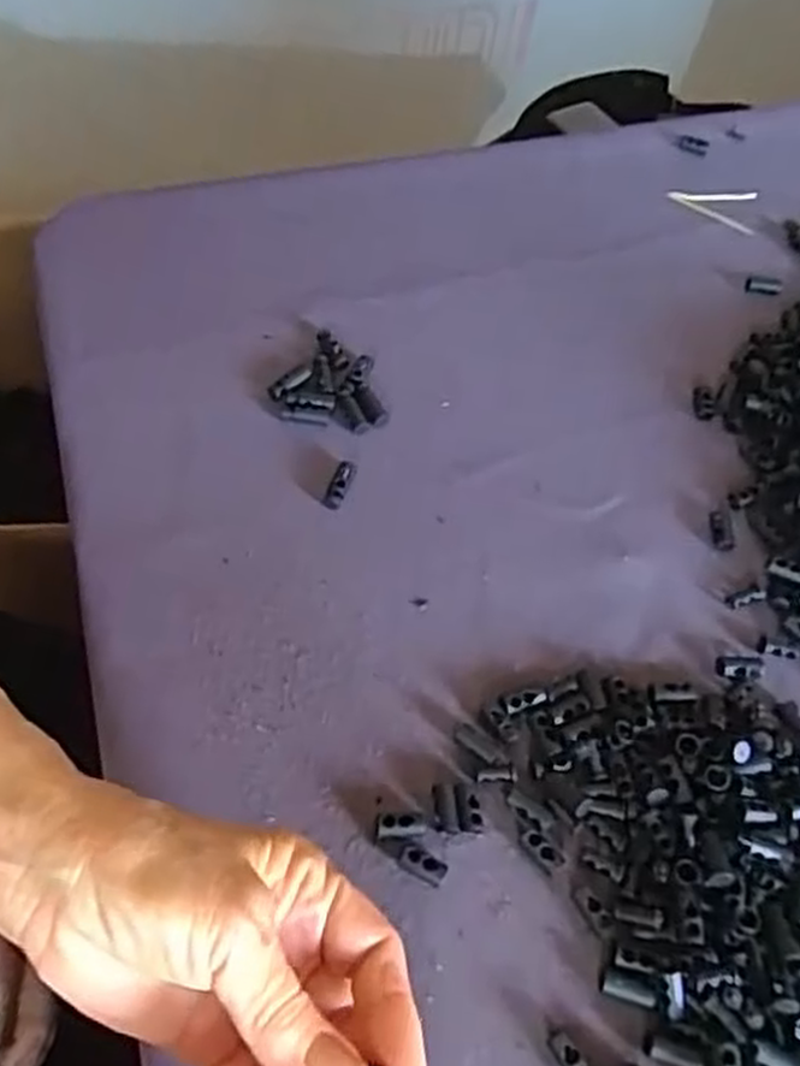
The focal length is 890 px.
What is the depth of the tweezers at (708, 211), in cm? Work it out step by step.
Edge pixels: (667, 199), (756, 200)
True size parallel to the image plane ≈ 5.7 cm
Size in pixels = √((756 − 667)² + (200 − 199)²) = 89 px
Depth = focal length × true size / size in pixels = 890 × 5.7 / 89 = 57.0 cm
